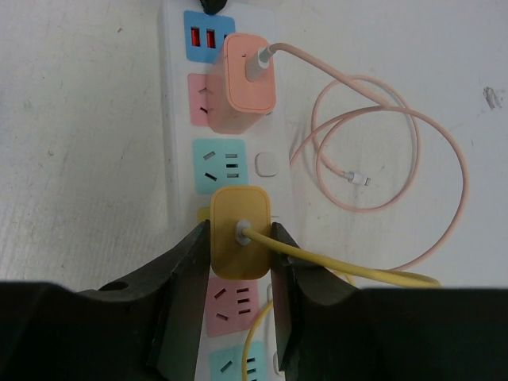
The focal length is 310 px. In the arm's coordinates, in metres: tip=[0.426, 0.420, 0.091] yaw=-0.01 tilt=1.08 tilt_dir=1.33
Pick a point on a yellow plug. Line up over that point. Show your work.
Yellow plug: pixel (235, 261)
Spot straight below the gripper: (241, 229)
Gap right in the picture ≈ -0.005 m
Gap up in the picture ≈ -0.015 m
Picture right, in the arm's axes = (cos(yaw), sin(yaw)) = (cos(-0.01), sin(-0.01)) = (1.000, -0.010)
Picture up, in the arm's axes = (-sin(yaw), cos(yaw)) = (0.010, 1.000)
Move = gap right × picture right + gap up × picture up = -0.005 × (1.000, -0.010) + (-0.015) × (0.010, 1.000) = (-0.005, -0.015) m
New position = tip + move = (0.426, 0.420) + (-0.005, -0.015) = (0.421, 0.405) m
Length of the move = √((-0.005)² + (-0.015)²) = 0.016 m
Already lined up (within 0.02 m)? 0.016 < 0.02, so yes
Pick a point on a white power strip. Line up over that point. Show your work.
White power strip: pixel (189, 194)
Spot straight below the gripper: (241, 229)
Gap right in the picture ≈ -0.012 m
Gap up in the picture ≈ 0.024 m
Picture right, in the arm's axes = (cos(yaw), sin(yaw)) = (cos(-0.01), sin(-0.01)) = (1.000, -0.010)
Picture up, in the arm's axes = (-sin(yaw), cos(yaw)) = (0.010, 1.000)
Move = gap right × picture right + gap up × picture up = -0.012 × (1.000, -0.010) + 0.024 × (0.010, 1.000) = (-0.012, 0.024) m
New position = tip + move = (0.426, 0.420) + (-0.012, 0.024) = (0.414, 0.444) m
Length of the move = √((-0.012)² + 0.024²) = 0.027 m
Already lined up (within 0.02 m)? 0.027 ≥ 0.02, so no
